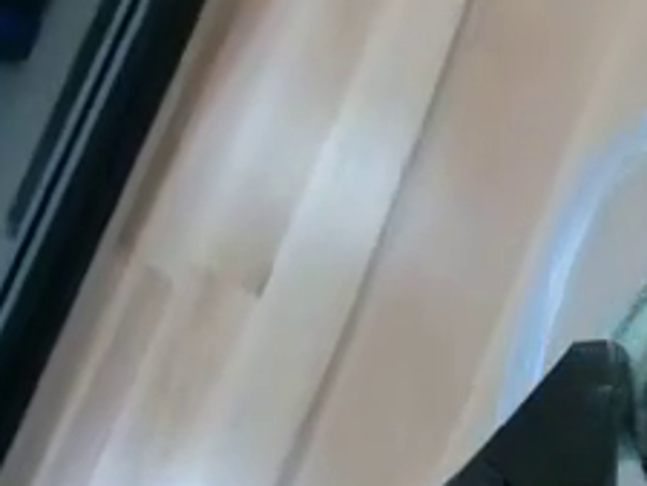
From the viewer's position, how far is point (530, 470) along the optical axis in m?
0.072

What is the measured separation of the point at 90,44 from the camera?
235.2 centimetres

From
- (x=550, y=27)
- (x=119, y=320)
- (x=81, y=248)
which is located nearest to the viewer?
(x=550, y=27)

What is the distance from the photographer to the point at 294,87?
310 millimetres

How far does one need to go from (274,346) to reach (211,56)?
0.121 meters

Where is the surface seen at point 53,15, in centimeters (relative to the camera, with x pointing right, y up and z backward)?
(-64.8, 56.7, -252.9)

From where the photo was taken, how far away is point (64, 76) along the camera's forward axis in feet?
7.861

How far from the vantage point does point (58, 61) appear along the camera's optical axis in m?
2.445

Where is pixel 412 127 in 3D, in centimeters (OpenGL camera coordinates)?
(2.6, 3.3, -26.6)

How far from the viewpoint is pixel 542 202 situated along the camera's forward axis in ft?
0.740

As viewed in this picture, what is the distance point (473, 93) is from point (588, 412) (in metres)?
0.181

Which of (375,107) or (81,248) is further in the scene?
(81,248)

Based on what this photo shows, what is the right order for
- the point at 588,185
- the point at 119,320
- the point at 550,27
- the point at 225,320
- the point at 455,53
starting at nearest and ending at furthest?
the point at 588,185 → the point at 550,27 → the point at 455,53 → the point at 225,320 → the point at 119,320

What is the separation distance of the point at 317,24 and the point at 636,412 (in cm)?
23.4

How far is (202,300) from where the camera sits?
313mm

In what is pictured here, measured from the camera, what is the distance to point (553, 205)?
0.223 meters

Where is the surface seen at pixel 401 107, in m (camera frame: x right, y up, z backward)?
(0.023, 0.039, -0.272)

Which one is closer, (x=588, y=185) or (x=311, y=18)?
(x=588, y=185)

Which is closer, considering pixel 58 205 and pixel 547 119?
pixel 547 119

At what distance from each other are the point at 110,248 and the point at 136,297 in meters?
0.029

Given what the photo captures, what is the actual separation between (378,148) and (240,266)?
61 mm

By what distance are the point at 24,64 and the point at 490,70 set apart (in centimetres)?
247.0

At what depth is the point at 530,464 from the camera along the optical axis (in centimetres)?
7.3
